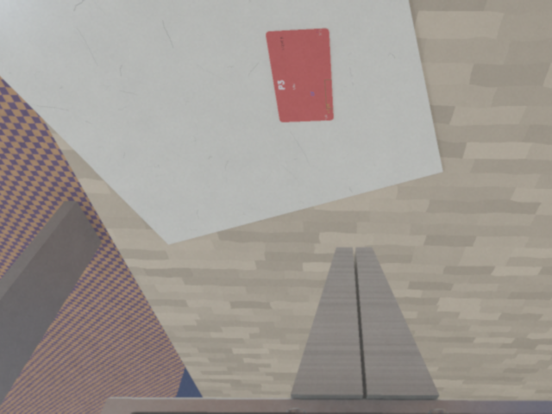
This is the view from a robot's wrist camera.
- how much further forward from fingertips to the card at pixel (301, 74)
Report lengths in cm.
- Roughly 23.7 centimeters.
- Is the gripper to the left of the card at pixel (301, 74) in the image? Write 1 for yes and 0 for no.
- 0
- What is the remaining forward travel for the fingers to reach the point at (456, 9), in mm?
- Roughly 238 millimeters.
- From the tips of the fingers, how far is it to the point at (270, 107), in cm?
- Roughly 25.5 centimeters.
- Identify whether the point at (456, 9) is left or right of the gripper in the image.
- Right.
